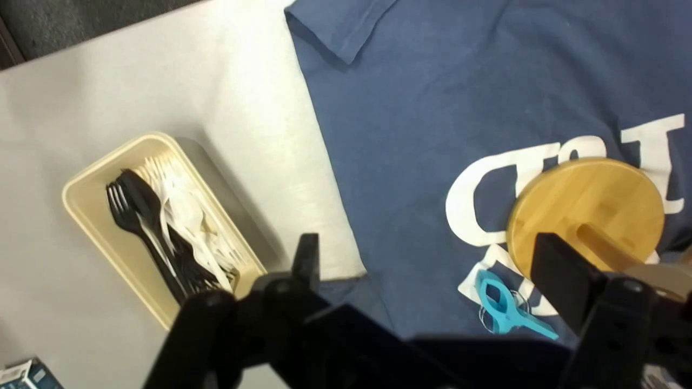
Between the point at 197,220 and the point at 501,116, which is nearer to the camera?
the point at 501,116

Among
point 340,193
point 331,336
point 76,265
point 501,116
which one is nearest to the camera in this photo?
point 331,336

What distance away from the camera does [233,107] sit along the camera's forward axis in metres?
0.428

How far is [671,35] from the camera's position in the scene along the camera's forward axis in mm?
372

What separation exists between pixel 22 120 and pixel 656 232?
2.328ft

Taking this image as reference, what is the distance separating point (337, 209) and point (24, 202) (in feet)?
1.245

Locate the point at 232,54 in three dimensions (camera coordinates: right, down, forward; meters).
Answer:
(-0.118, -0.144, 0.407)

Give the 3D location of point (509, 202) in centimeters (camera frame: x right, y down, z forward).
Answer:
(18.2, 0.8, 44.5)

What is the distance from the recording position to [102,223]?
17.68 inches

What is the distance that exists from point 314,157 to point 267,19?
0.148 m

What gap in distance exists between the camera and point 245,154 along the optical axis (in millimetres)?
447

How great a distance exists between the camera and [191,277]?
483 mm

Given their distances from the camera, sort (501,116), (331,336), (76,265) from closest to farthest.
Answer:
(331,336) < (501,116) < (76,265)

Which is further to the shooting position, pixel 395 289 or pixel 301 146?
pixel 395 289

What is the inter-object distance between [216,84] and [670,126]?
468mm

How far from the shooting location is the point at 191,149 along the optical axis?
17.33 inches

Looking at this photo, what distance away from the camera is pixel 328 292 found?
49.7 centimetres

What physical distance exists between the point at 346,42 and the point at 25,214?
44.3cm

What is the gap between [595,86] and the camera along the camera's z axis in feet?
1.291

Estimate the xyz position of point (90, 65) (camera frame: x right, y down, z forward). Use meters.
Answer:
(-0.272, -0.138, 0.420)

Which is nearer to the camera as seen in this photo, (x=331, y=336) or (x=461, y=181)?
(x=331, y=336)

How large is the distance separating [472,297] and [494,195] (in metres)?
0.138

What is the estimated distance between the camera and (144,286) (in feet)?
1.531
